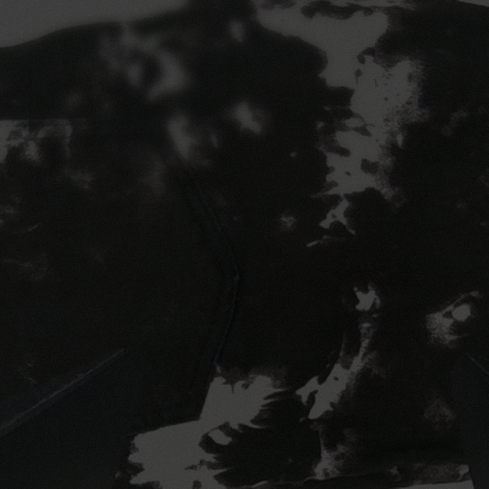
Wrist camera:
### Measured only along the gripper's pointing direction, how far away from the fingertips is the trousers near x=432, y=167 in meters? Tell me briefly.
0.139 meters from the fingertips.

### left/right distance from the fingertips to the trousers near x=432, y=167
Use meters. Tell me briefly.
I'd say 0.062 meters right.

